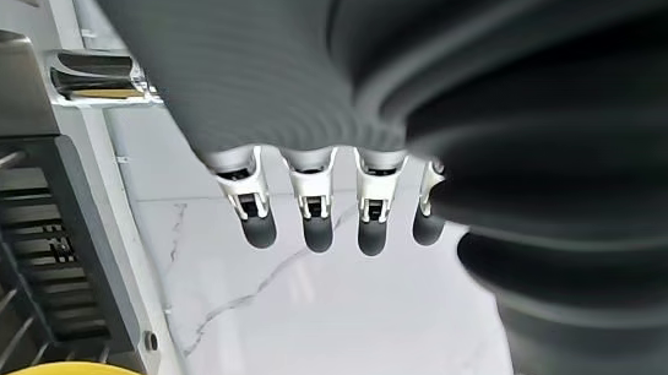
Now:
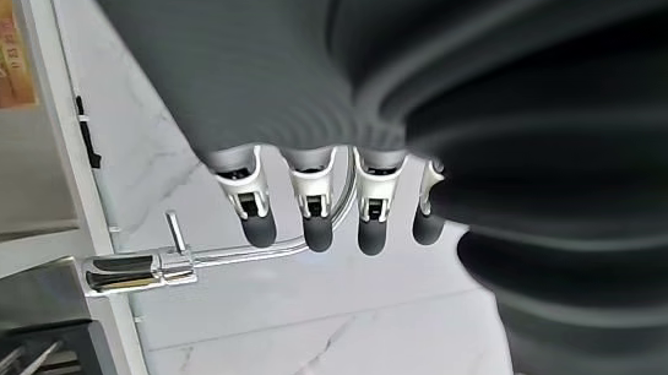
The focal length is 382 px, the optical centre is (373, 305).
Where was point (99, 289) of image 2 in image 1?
[68, 96]
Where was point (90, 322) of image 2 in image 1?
[58, 136]
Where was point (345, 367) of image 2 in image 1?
[353, 249]
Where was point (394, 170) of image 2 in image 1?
on the gripper
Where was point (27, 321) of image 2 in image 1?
out of view
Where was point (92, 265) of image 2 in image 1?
[57, 60]
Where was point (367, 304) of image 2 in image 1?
hidden
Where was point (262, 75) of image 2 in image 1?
on the gripper
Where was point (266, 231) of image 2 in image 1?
on the gripper
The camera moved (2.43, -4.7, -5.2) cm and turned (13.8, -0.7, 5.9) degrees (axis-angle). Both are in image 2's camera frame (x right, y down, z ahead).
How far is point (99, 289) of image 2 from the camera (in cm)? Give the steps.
In image 1: (68, 96)
Lens distortion: small
Corrected for the turn = (68, 96) rotated by (-13.8, 0.7, -5.9) degrees = (87, 233)
Shift in y = 233 - 289 = -56 px
Pixels from centre = 233 - 305 = -72 px
Depth = (focal length × move down - pixels from centre × move ahead) / shift = (382 × (-4.7) - (-72) × (-5.2)) / (-56) = (-1795.4 - 374.4) / (-56) = -2169.8 / (-56) = 38.7 cm
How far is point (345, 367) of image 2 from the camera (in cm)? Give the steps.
In image 1: (353, 249)
Lens distortion: small
Corrected for the turn = (353, 249) rotated by (-13.8, 0.7, -5.9) degrees = (357, 343)
Shift in y = 343 - 367 = -24 px
Pixels from centre = 343 - 305 = 38 px
Depth = (focal length × move down - pixels from centre × move ahead) / shift = (382 × (-4.7) - 38 × (-5.2)) / (-24) = (-1795.4 - (-197.6)) / (-24) = -1597.8 / (-24) = 66.6 cm
